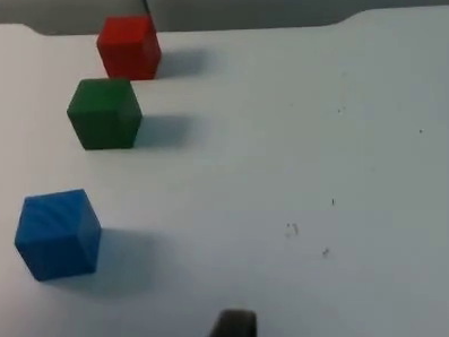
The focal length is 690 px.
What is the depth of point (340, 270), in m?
0.543
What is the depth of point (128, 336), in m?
0.525
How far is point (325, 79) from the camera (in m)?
0.717
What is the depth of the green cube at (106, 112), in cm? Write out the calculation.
Actual size ≈ 7.1 cm
Edge pixels: (68, 115), (140, 111)
Apparent size = √((140 - 68)² + (115 - 111)²) = 72 px
Distance = focal length × actual size / apparent size = 690 × 7.1 / 72 = 68.0 cm
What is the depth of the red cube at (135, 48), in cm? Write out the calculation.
Actual size ≈ 6.8 cm
Edge pixels: (97, 48), (160, 48)
Apparent size = 160 - 97 = 63 px
Distance = focal length × actual size / apparent size = 690 × 6.8 / 63 = 74.5 cm
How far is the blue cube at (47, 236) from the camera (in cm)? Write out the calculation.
Actual size ≈ 7.0 cm
Edge pixels: (14, 241), (99, 229)
Apparent size = √((99 - 14)² + (241 - 229)²) = 86 px
Distance = focal length × actual size / apparent size = 690 × 7.0 / 86 = 56.2 cm
